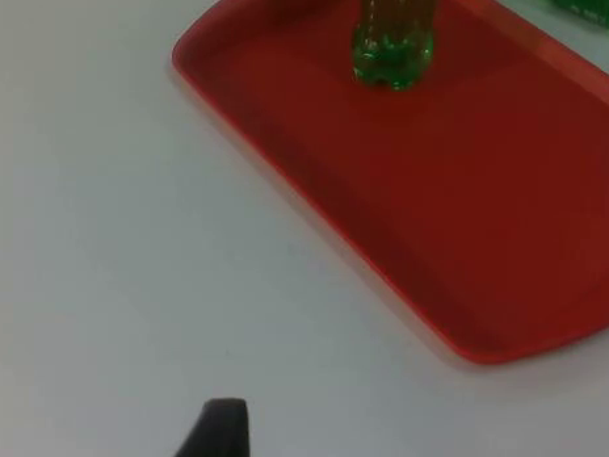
### Where in the image do you see the tray, and how far from the camera (in cm)? Answer in JSON.
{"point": [528, 205], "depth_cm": 54}

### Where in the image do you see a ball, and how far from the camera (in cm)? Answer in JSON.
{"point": null, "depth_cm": null}

